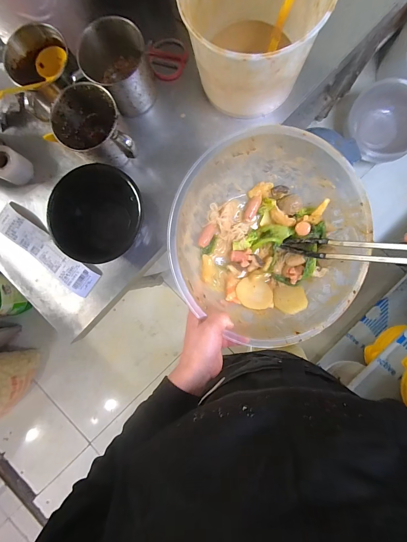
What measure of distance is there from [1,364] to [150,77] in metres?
1.286

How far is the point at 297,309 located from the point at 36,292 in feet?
1.668

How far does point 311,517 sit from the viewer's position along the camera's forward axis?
7.16 inches

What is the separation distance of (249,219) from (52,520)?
1.464 ft

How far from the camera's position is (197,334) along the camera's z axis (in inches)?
14.26

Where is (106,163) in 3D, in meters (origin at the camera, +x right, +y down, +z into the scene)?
(-0.177, -0.197, 0.517)

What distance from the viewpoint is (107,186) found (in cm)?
52.5

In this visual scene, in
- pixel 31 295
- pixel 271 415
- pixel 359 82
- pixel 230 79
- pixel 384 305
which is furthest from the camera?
pixel 359 82

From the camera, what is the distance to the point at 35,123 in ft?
1.904

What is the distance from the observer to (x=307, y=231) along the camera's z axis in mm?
441

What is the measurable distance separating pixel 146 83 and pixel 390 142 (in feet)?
3.723

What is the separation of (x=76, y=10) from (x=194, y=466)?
73.1 centimetres

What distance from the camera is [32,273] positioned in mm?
578

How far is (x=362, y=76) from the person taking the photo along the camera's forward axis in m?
1.307

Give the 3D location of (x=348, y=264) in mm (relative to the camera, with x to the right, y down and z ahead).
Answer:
(228, -10, 446)

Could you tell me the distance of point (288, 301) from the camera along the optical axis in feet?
1.539

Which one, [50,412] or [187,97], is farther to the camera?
[50,412]

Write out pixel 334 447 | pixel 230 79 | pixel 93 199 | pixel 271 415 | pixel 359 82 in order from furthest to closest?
pixel 359 82, pixel 93 199, pixel 230 79, pixel 271 415, pixel 334 447

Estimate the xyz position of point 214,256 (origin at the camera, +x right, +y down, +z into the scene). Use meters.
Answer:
(0.018, -0.024, 0.481)

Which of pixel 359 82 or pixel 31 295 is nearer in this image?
pixel 31 295

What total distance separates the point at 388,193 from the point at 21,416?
6.730 ft

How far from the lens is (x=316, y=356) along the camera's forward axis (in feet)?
3.867

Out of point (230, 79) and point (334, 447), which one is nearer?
point (334, 447)
